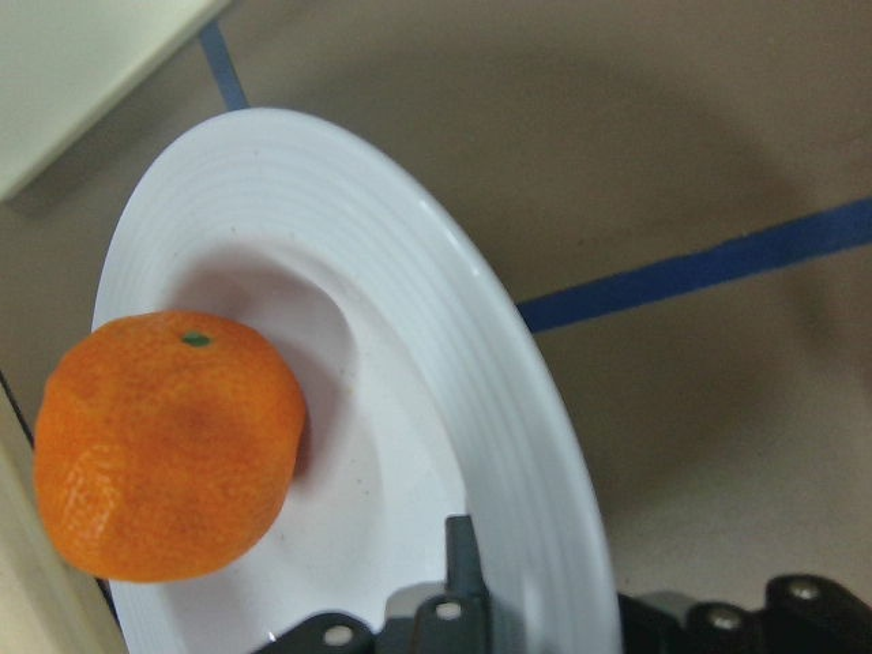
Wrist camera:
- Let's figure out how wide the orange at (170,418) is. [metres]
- 0.066 m
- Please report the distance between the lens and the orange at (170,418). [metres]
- 0.160 m
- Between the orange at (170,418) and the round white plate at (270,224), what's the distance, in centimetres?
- 5.6 cm
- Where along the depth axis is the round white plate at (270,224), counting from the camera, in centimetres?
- 14.7 cm
